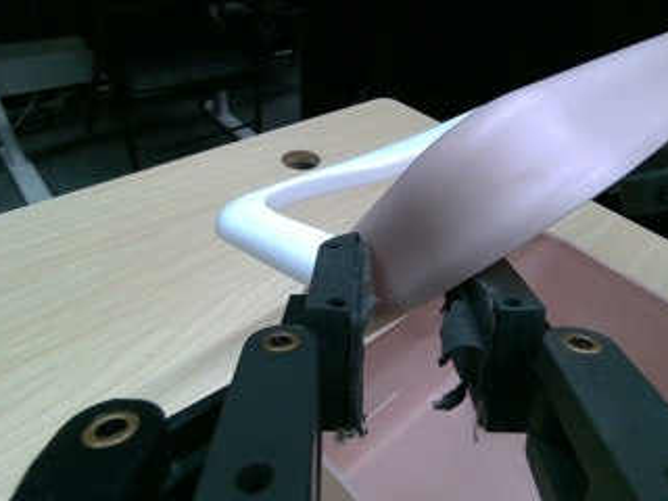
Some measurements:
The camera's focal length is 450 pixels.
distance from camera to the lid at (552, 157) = 79 mm.
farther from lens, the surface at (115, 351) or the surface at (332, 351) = The surface at (115, 351).
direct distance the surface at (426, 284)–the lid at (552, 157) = 33 mm.
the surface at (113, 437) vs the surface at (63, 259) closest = The surface at (113, 437).
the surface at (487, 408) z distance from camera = 77 mm.
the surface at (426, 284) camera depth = 90 mm.
